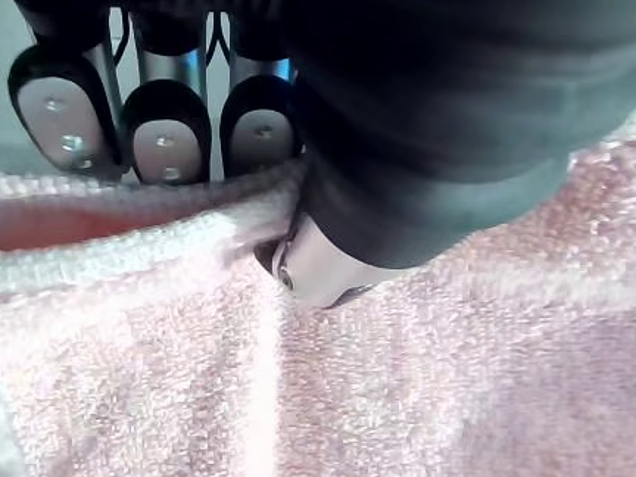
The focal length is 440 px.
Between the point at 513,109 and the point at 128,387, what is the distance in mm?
105

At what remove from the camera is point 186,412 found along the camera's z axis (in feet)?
0.371

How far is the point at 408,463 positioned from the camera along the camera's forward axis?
0.122 metres

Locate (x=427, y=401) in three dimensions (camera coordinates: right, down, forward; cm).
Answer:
(2.8, 4.2, 12.2)

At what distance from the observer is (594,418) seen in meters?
0.128

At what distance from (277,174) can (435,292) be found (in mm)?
52

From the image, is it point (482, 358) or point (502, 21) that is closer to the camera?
point (502, 21)

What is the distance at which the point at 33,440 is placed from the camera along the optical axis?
0.115m

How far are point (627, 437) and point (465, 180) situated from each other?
10.6cm

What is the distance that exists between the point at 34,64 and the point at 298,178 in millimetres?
57

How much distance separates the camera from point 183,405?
0.113 m

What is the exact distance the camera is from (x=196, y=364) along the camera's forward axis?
11.2 centimetres

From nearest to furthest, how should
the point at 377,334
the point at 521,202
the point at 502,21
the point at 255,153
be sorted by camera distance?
the point at 502,21 < the point at 521,202 < the point at 255,153 < the point at 377,334

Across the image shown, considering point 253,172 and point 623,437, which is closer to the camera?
point 253,172

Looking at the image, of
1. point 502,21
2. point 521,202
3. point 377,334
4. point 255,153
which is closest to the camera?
point 502,21

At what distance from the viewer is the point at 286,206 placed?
3.76 inches

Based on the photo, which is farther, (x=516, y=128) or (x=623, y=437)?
(x=623, y=437)

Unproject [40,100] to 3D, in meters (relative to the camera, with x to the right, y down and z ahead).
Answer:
(-0.057, -0.028, 0.085)

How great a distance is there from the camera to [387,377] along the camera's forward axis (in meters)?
0.120

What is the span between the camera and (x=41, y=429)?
0.114 m

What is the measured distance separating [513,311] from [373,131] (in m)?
0.078

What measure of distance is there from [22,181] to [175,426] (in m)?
0.071

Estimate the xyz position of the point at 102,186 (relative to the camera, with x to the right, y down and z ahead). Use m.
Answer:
(-0.049, -0.012, 0.096)
